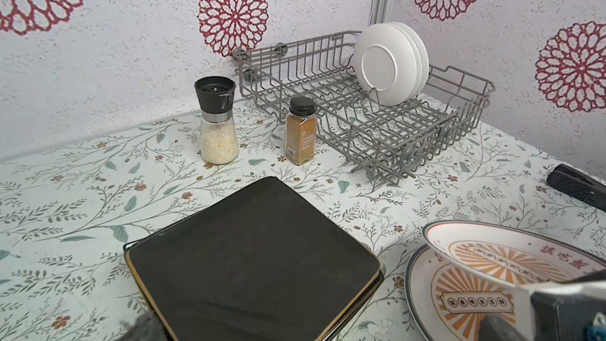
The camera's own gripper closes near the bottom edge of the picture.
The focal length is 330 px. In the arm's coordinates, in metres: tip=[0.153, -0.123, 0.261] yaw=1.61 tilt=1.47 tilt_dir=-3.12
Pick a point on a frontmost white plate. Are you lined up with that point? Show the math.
Frontmost white plate: at (450, 298)
Where the gripper would land if it went straight down: below the picture
Error right in the picture ≈ 0.181 m
Error up in the picture ≈ 0.191 m
Picture right, in the arm's axes = (cos(yaw), sin(yaw)) = (cos(1.61), sin(1.61)) = (-0.039, 0.999)
Picture up, in the arm's axes = (-sin(yaw), cos(yaw)) = (-0.999, -0.039)
Move = error right * picture right + error up * picture up = 0.181 * (-0.039, 0.999) + 0.191 * (-0.999, -0.039) = (-0.198, 0.173) m
Goal = tip + move = (0.153, -0.123) + (-0.198, 0.173) = (-0.045, 0.050) m
Distance to move = sqrt((-0.198)^2 + 0.173^2) = 0.263 m
Lined up (within 0.02 m)? 0.263 >= 0.02, so no
